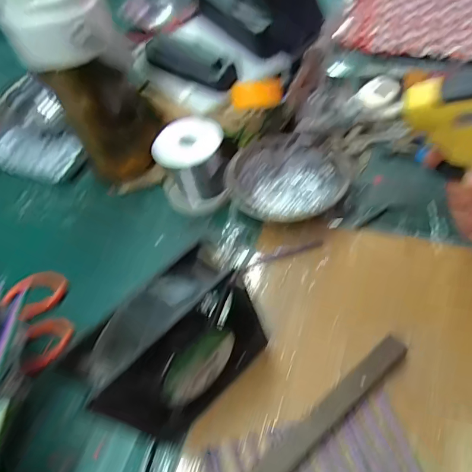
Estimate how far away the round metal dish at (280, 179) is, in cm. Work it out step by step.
Edges: (225, 179), (350, 179)
Real size: about 13.8 cm
Apparent size = 350 - 225 = 125 px
Focal length: about 380 px
Depth = focal length * real size / apparent size = 380 * 13.8 / 125 = 42.0 cm
